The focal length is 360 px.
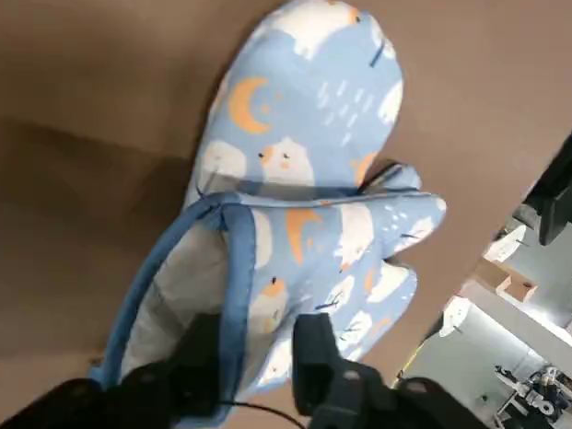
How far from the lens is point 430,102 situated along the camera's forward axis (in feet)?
0.795

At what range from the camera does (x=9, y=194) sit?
0.479ft

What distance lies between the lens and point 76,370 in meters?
0.207

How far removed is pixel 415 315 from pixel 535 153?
0.680 feet

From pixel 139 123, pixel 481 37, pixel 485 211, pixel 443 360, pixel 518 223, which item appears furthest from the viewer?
pixel 443 360

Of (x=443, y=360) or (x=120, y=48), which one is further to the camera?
(x=443, y=360)

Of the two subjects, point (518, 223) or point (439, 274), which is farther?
point (518, 223)

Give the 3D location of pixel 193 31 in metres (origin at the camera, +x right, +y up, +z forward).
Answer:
(-0.039, 0.077, 0.150)

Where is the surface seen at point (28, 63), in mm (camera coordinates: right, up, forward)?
(-93, 55, 129)

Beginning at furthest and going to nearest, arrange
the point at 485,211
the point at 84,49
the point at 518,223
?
the point at 518,223 → the point at 485,211 → the point at 84,49

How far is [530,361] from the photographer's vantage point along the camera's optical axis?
455.3 cm

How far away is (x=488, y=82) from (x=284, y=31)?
7.48 inches

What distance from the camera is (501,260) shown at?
2.129 metres

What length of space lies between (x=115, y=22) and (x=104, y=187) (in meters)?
0.069

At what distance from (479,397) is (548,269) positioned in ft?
7.059

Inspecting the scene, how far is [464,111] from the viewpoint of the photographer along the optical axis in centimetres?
26.5

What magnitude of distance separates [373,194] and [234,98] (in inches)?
4.17

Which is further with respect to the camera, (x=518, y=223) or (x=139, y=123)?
(x=518, y=223)

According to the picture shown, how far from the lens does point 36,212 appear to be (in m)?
0.155

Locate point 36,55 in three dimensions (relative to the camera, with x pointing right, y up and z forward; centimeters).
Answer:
(-9.1, 5.8, 12.9)

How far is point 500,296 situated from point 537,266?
132.6 centimetres

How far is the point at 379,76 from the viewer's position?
0.185 meters

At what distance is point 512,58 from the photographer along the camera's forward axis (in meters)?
0.263
